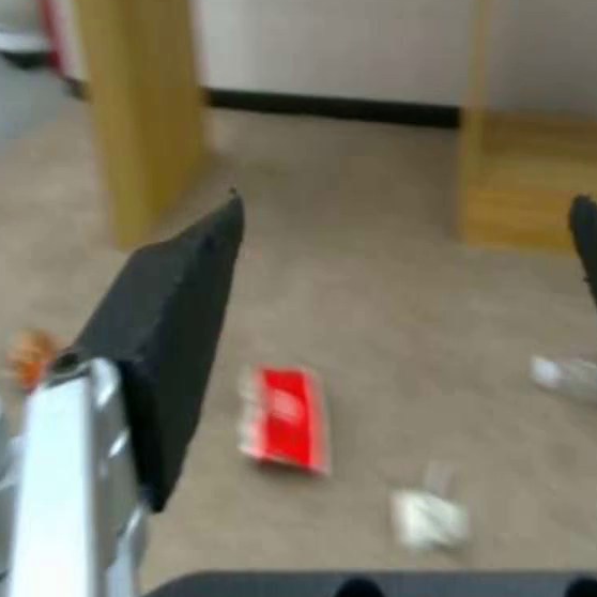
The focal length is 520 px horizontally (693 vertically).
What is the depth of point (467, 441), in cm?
69.5
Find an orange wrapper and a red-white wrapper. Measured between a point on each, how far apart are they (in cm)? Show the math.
Orange wrapper: pixel (32, 351), depth ≈ 75.3 cm
Red-white wrapper: pixel (286, 407), depth ≈ 69.0 cm
Gap across the image ≈ 38.7 cm
Depth gap = 75.3 - 69.0 = 6.3 cm
Distance = sqrt(gap across the image^2 + depth gap^2) = sqrt(38.7^2 + 6.3^2) = 39.2 cm
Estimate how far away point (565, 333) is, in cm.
84.6
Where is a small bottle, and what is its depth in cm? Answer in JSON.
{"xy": [578, 376], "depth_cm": 73.3}
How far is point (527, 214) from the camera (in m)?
0.991
